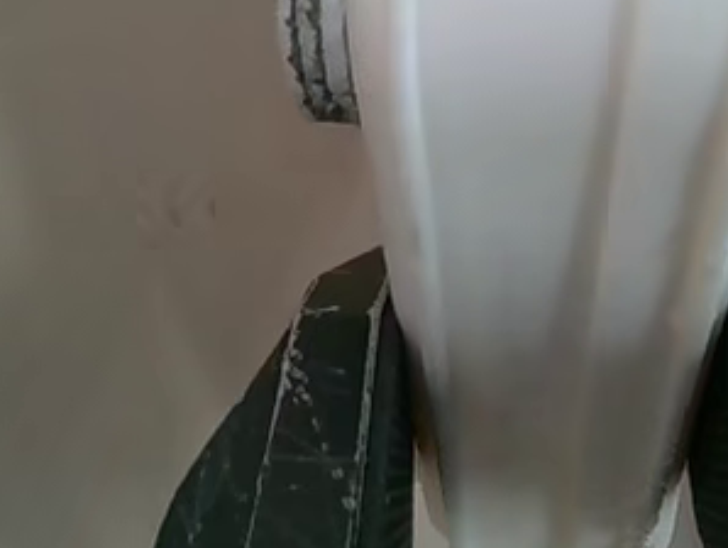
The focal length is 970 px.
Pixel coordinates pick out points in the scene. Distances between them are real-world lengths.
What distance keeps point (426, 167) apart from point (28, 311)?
67mm

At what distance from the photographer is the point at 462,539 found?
9.2cm

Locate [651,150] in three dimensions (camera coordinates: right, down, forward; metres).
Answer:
(0.018, -0.008, 0.058)

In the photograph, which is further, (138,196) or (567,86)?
(138,196)

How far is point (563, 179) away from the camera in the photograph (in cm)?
5.9

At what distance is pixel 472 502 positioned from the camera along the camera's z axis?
0.087 meters

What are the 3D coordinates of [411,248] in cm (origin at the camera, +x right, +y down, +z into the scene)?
(0.3, -0.2, 6.5)

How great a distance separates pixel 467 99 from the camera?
58mm

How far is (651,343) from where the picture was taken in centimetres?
6.7

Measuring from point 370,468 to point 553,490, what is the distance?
0.027 metres

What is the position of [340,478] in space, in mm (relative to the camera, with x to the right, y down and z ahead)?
(-1, 13, 62)

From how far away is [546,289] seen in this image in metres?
0.065

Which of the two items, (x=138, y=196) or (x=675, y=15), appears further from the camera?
(x=138, y=196)

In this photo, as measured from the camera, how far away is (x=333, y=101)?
6.9cm

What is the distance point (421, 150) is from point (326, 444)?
0.020 meters

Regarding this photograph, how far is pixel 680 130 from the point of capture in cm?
5.7

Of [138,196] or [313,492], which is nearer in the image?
[313,492]

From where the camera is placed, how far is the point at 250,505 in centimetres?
6.2

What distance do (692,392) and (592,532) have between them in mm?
22

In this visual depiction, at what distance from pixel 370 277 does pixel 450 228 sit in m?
0.015
